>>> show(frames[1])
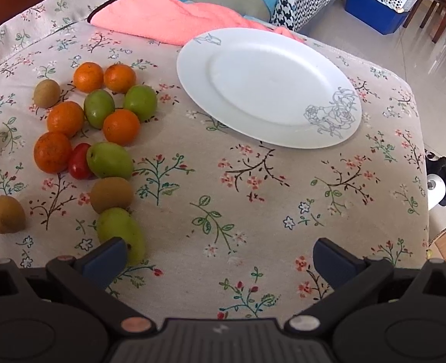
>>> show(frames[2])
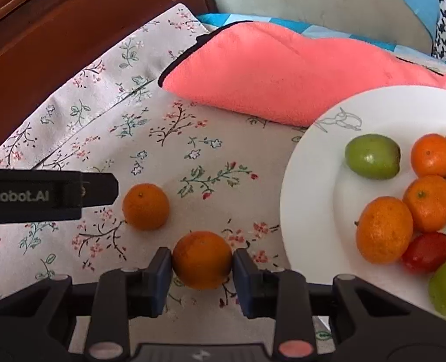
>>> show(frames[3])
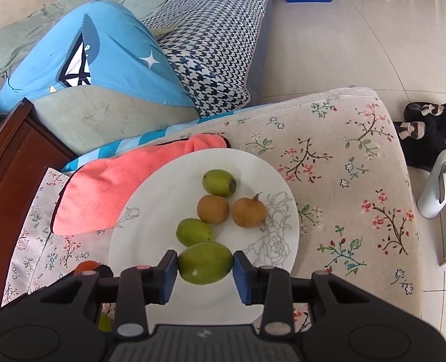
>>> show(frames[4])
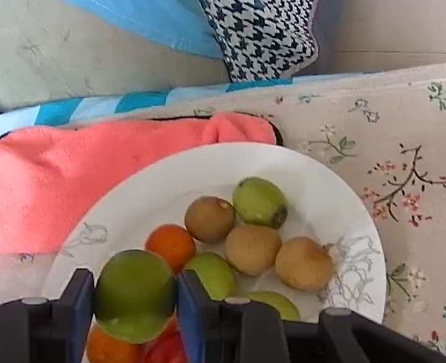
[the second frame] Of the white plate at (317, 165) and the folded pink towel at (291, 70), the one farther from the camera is the folded pink towel.
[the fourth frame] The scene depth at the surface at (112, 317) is 0.125 meters.
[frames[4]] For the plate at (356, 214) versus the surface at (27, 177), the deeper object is the surface at (27, 177).
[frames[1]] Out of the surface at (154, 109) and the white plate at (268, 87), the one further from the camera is the white plate at (268, 87).
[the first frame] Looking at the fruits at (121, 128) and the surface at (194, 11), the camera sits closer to the fruits at (121, 128).
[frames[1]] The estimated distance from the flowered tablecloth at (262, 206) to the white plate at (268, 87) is 0.142 meters.
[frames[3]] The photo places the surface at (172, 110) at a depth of 0.375 meters.
